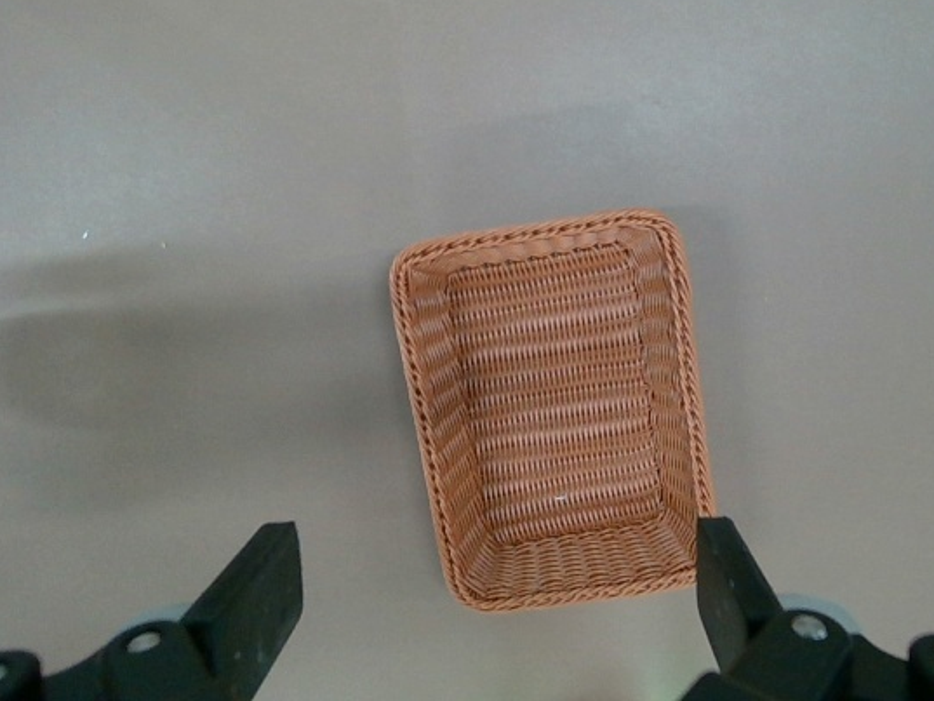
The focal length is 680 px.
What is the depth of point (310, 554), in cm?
66.4
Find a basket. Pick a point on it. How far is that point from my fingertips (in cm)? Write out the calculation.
Where the fingertips would meet: pixel (499, 531), depth ≈ 16.4 cm
Basket: pixel (548, 353), depth ≈ 62.5 cm
Forward = object depth - fingertip depth = 62.5 - 16.4 = 46.1 cm
Right of the fingertips ≈ 1.6 cm
Down from the fingertips ≈ 0.3 cm
Distance = √(forward² + right² + down²) = √(46.1² + 1.6² + 0.3²) = 46.1 cm
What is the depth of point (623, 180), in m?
0.597
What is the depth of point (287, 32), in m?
0.585
